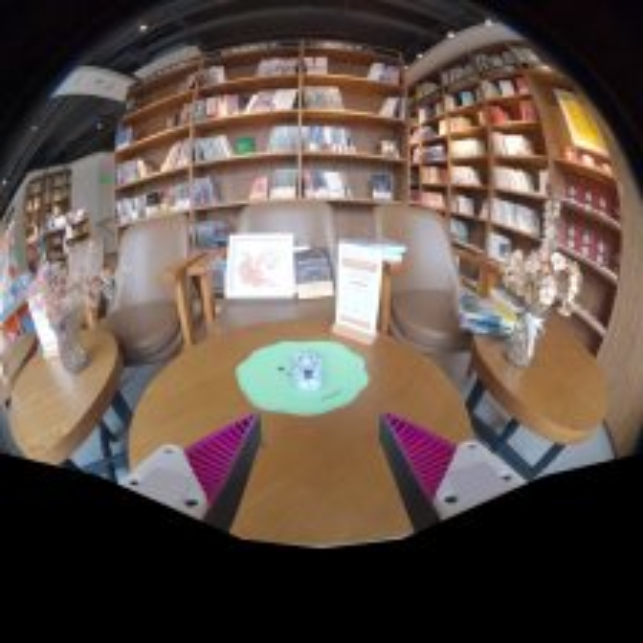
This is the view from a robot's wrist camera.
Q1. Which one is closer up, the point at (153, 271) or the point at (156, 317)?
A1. the point at (156, 317)

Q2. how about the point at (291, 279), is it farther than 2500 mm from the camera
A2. nope

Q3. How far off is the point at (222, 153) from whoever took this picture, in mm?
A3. 1528 mm

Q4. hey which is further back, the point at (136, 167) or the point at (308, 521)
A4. the point at (136, 167)

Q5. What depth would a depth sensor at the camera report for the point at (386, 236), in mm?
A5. 1154 mm

